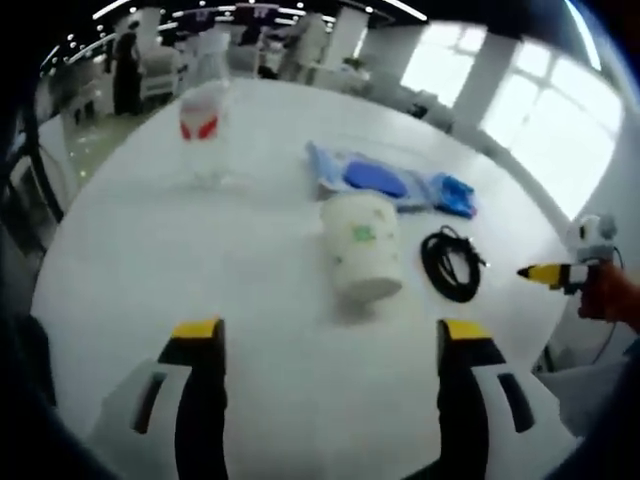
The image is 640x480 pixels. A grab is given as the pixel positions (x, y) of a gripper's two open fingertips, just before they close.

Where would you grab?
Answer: [[420, 223], [455, 267]]

